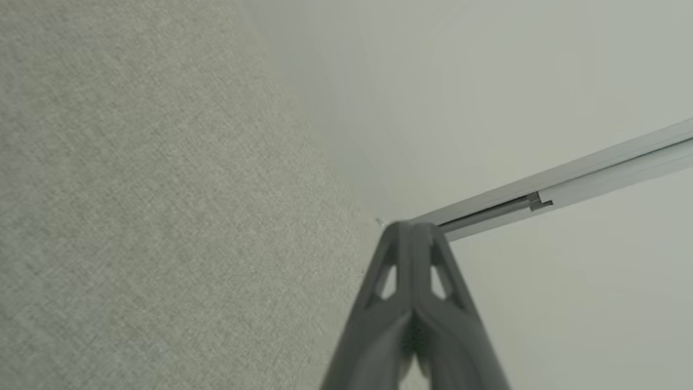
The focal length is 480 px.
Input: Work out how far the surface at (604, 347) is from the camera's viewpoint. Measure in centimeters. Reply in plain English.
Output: The camera sees the surface at (604, 347) at a depth of 80.0 centimeters.
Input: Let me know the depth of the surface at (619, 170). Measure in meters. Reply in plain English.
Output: The surface at (619, 170) is at a depth of 0.662 meters.
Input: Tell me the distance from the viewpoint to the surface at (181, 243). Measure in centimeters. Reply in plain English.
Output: The surface at (181, 243) has a depth from the camera of 24.1 centimeters.
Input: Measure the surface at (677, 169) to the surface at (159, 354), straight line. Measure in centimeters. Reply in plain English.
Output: Measured point to point, the surface at (677, 169) and the surface at (159, 354) are 71.1 centimeters apart.
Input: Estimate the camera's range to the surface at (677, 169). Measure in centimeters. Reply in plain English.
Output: From where the picture was taken, the surface at (677, 169) is about 63.3 centimeters away.
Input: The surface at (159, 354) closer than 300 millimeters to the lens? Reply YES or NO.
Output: YES
